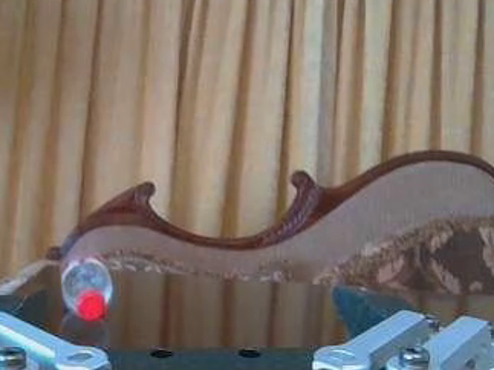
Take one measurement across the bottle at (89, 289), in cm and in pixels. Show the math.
Actual size ≈ 6.2 cm
Opposite edges: (61, 289), (112, 289)
Size in the image = 112 - 61 = 51 px
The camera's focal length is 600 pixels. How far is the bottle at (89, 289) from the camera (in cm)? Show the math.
Distance = focal length * actual size / size in the image = 600 * 6.2 / 51 = 72.9 cm
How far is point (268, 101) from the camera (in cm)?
268.2
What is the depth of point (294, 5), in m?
2.691
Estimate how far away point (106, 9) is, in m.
2.714
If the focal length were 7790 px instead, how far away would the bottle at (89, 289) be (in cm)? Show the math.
Distance = focal length * actual size / size in the image = 7790 * 6.2 / 51 = 947.0 cm
